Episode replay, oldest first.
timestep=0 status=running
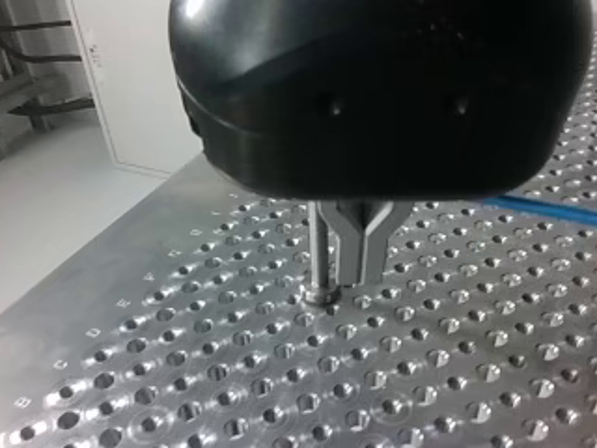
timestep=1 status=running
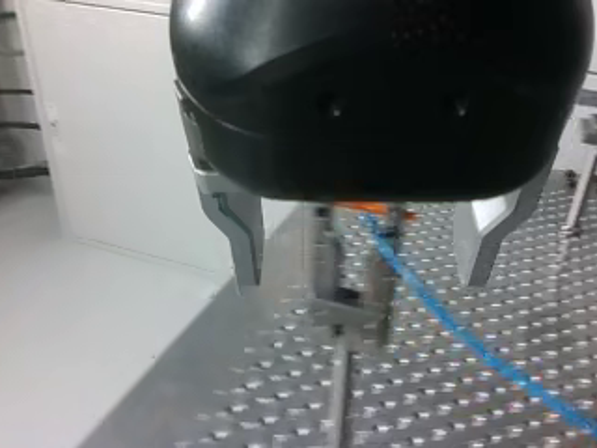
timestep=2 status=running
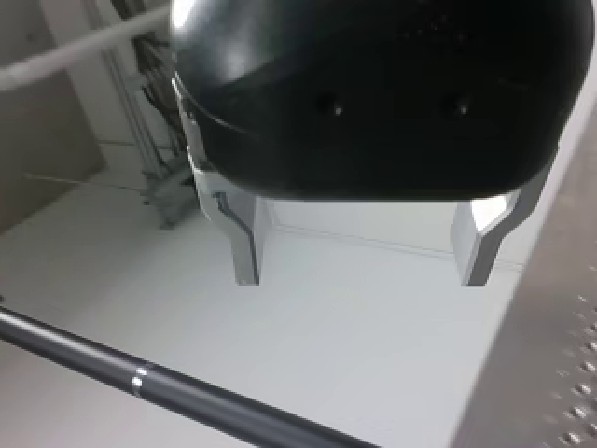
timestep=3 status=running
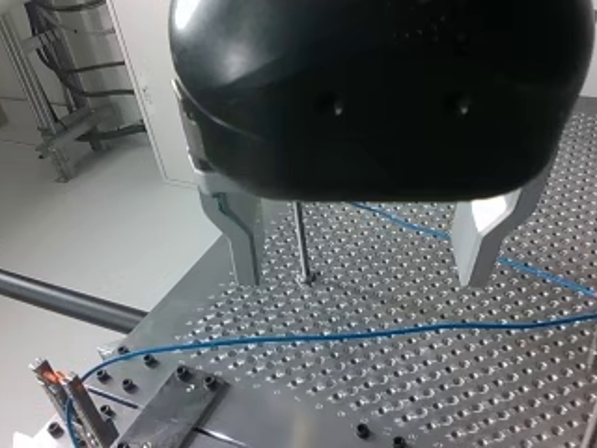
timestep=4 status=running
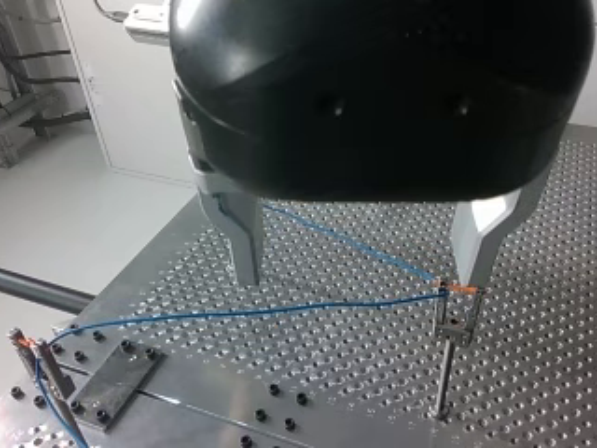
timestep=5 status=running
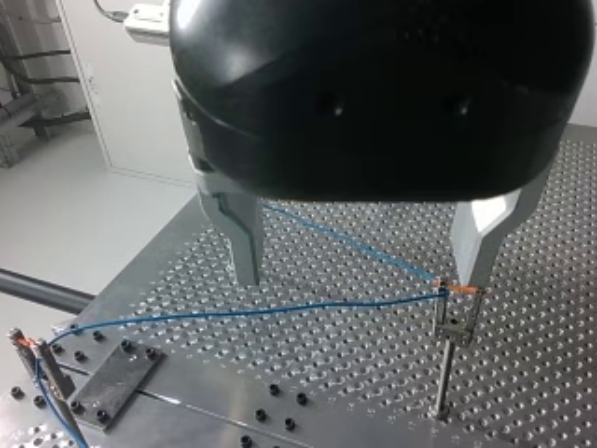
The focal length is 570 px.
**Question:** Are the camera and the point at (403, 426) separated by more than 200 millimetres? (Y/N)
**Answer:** Y.

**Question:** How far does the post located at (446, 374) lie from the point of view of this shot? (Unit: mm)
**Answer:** 500 millimetres.

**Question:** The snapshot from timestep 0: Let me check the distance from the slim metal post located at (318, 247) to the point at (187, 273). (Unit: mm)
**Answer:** 75 millimetres.

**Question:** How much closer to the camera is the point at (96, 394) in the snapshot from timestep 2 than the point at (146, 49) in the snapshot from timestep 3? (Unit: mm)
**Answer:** 327 millimetres.

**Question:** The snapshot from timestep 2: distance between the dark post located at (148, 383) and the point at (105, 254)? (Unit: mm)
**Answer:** 1727 millimetres.

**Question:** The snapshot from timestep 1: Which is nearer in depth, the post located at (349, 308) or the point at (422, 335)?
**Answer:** The post located at (349, 308).

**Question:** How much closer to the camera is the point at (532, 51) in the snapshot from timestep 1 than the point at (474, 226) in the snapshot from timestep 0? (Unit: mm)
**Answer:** 226 millimetres.

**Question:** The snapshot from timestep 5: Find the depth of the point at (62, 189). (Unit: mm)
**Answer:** 2186 millimetres.

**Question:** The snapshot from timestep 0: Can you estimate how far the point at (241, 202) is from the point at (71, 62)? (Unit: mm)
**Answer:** 1865 millimetres.

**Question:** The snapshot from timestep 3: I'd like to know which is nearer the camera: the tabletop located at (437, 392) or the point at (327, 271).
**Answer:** The tabletop located at (437, 392).

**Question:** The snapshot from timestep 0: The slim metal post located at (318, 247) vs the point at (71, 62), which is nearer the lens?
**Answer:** The slim metal post located at (318, 247).

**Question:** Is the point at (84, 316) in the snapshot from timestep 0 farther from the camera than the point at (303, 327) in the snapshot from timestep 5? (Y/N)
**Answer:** N.

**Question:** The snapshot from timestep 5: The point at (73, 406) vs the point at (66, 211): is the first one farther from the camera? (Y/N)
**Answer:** N.

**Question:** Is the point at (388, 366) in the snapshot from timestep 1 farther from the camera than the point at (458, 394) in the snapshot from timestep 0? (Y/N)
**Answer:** Y.

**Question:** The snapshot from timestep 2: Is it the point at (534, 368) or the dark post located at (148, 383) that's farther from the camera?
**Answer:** The dark post located at (148, 383).

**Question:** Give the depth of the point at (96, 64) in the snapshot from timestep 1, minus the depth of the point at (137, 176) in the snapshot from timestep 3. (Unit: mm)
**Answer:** -837 millimetres.

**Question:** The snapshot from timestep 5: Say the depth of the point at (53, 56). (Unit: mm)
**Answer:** 2276 millimetres.

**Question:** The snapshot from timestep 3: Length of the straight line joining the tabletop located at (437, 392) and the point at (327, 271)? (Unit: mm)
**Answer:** 188 millimetres.

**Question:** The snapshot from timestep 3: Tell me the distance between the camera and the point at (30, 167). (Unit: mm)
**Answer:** 2463 millimetres.

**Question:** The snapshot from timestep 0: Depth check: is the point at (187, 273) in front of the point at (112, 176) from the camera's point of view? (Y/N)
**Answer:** Y.

